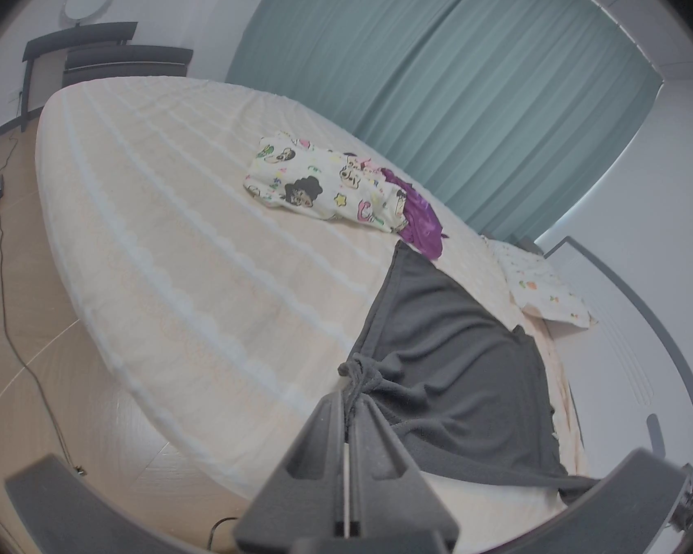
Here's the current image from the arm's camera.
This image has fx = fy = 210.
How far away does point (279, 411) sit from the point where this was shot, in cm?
The depth is 13.3 cm.
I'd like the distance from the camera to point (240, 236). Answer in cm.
Roughly 22.2 cm from the viewpoint.
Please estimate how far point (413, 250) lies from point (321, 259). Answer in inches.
Just about 8.4 in.
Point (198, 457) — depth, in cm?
Roughly 9.8 cm.
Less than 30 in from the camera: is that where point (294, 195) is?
Yes.
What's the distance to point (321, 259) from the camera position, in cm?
Its depth is about 26.8 cm.
